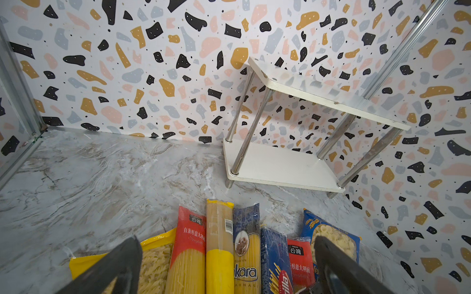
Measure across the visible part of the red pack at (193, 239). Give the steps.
Physical size ≈ 6.9 cm
Opposite edges: (175, 236), (205, 241)
Size in pixels = √((205 − 175)² + (241 − 236)²) = 30 px
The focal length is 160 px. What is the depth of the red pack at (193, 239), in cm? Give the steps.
Depth = focal length × physical size / size in pixels = 160 × 6.9 / 30 = 36.8 cm
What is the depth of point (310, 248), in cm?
46.3
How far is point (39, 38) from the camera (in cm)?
40.1
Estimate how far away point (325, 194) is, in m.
0.719
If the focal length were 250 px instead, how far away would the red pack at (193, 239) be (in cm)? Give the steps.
Depth = focal length × physical size / size in pixels = 250 × 6.9 / 30 = 57.5 cm
